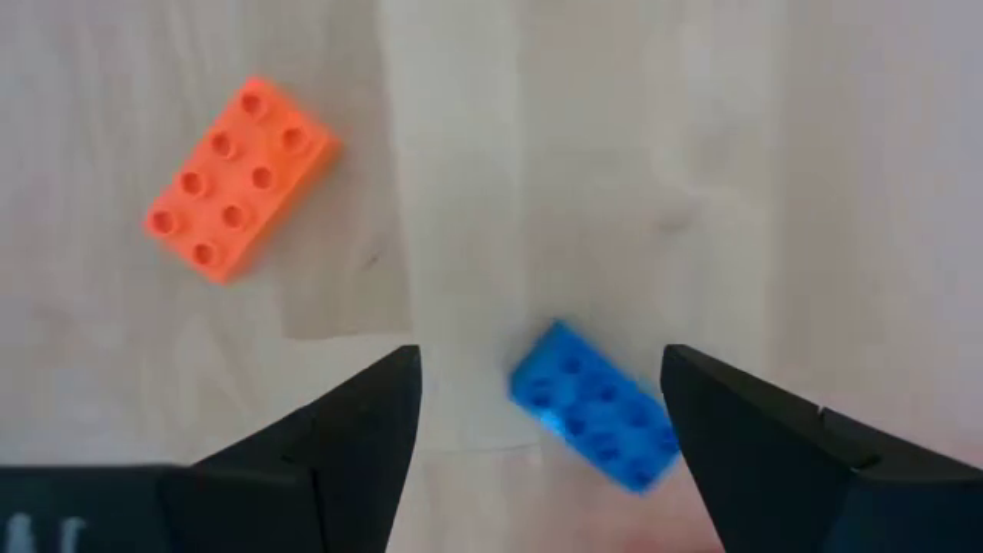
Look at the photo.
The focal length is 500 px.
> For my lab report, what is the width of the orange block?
~1.4 in
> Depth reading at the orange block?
~6.4 in
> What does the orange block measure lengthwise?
~2.5 in
